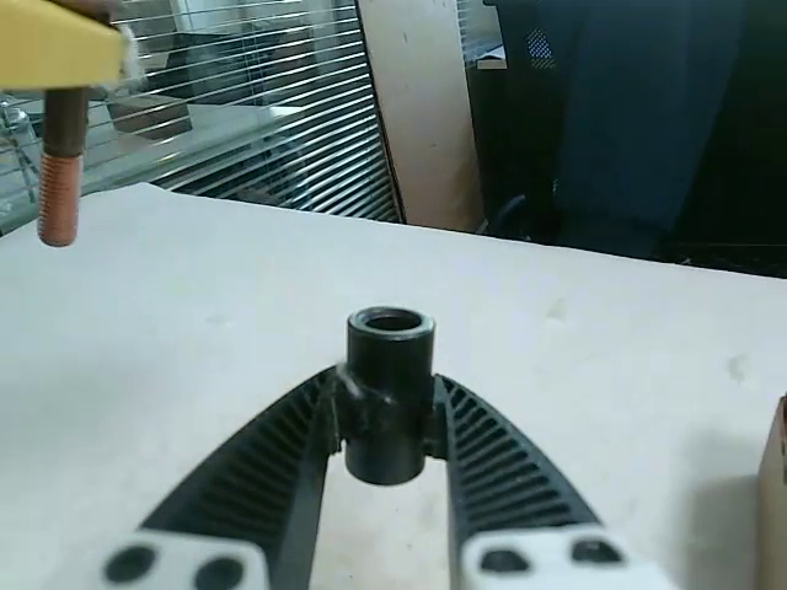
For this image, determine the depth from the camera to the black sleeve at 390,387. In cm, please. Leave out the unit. 12.3
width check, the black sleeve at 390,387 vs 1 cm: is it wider yes
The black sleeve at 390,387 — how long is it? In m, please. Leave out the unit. 0.042
